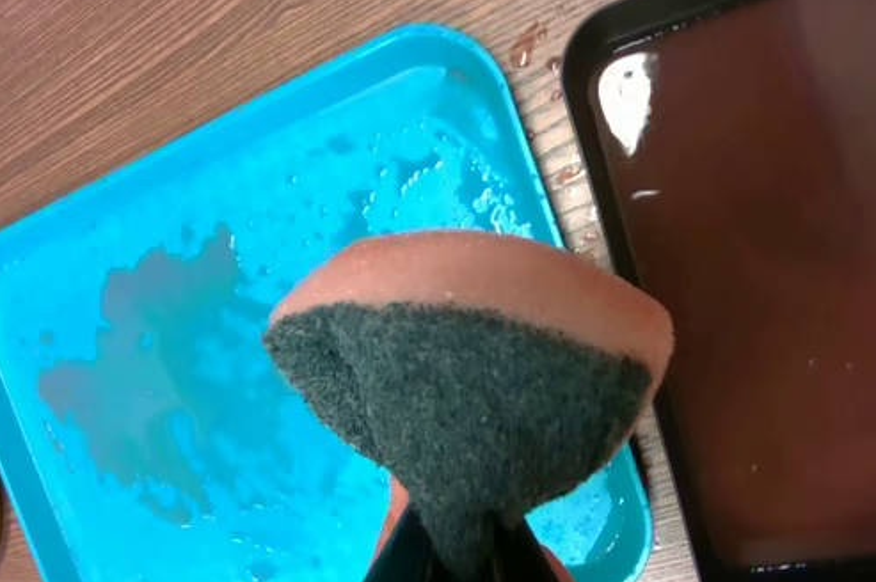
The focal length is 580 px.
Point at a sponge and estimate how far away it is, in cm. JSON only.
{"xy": [466, 400], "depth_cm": 7.3}
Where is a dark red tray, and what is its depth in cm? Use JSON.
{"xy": [821, 293], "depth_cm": 25.1}
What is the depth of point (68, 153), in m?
0.361
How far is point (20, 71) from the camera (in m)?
0.363
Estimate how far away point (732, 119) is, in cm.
25.2
